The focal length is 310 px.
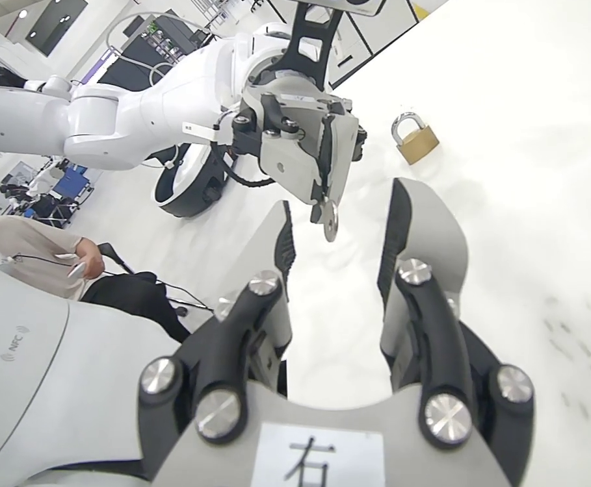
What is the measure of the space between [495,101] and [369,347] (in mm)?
298

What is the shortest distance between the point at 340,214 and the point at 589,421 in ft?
0.985

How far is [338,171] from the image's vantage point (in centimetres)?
17.4

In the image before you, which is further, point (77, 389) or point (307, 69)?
point (77, 389)

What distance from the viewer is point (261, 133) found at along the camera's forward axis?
20.0 cm

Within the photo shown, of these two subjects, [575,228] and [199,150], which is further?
[199,150]

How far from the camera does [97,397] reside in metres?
0.381

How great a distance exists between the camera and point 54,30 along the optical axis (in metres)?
4.679

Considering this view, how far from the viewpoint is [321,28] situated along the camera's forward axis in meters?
0.216

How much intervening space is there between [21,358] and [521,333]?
0.468 metres

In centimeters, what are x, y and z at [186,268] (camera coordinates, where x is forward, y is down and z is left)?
(203.4, 15.7, 64.7)

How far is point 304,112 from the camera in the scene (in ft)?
0.650

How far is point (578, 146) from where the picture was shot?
0.754 feet

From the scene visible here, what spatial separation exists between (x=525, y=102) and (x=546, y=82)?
0.030 meters

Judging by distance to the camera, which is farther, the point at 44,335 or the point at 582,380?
the point at 44,335

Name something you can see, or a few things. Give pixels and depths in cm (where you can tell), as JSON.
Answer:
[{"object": "lock", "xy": [415, 140], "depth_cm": 33.9}, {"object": "key", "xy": [328, 222]}]

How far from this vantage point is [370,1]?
0.170 meters

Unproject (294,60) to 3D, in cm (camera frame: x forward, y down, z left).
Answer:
(24.0, -14.9, -0.2)
